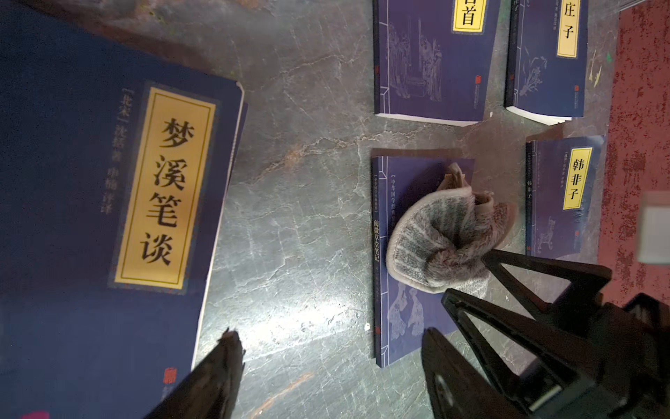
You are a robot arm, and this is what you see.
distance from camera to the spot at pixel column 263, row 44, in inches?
6.5
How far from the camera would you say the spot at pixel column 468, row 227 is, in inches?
9.3
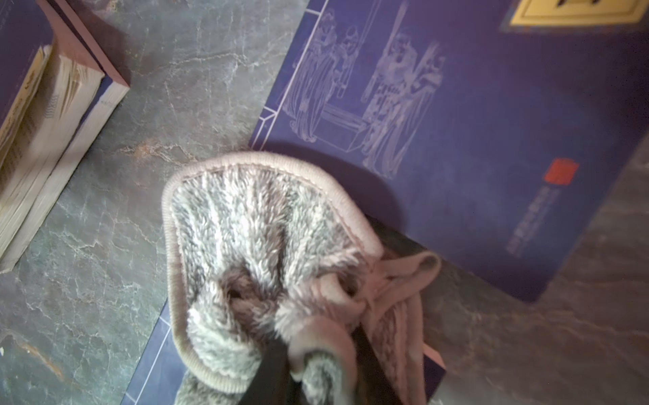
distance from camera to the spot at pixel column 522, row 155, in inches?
3.0
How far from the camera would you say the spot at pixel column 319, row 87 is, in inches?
4.4
